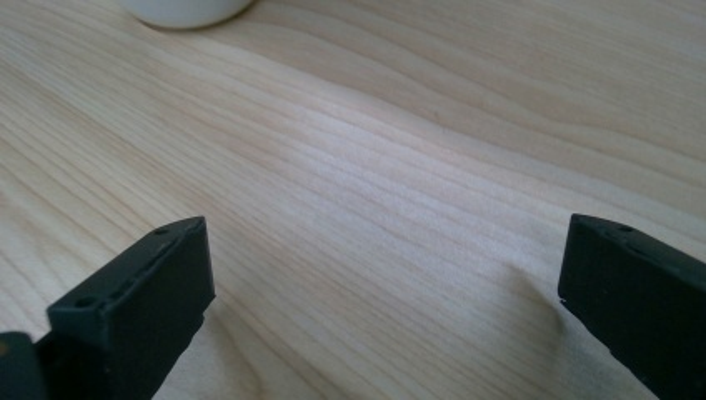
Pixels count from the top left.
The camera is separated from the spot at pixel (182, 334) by 2.8 inches.
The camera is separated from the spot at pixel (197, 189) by 4.6 inches.
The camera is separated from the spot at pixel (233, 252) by 4.3 inches.
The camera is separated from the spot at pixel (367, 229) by 4.4 inches.
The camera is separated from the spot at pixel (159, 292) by 2.5 inches.
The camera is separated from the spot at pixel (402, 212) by 4.5 inches.
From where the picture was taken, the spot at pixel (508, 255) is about 4.2 inches away.
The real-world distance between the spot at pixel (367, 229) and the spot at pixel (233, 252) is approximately 1.6 inches.
